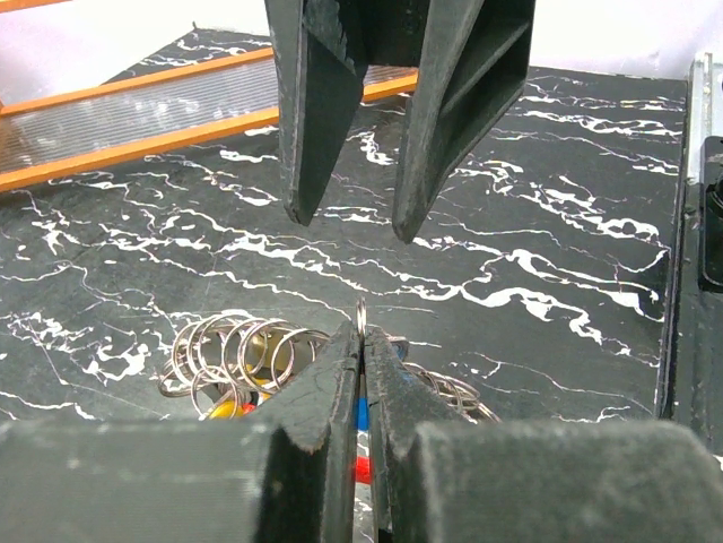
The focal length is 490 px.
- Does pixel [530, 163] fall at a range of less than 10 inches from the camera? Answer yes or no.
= No
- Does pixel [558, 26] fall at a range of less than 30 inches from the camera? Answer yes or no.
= Yes
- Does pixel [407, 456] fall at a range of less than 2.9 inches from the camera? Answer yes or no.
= Yes
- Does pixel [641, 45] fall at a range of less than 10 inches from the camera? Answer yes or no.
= No
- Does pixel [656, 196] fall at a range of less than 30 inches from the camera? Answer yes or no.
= Yes
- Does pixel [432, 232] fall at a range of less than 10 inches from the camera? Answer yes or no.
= No
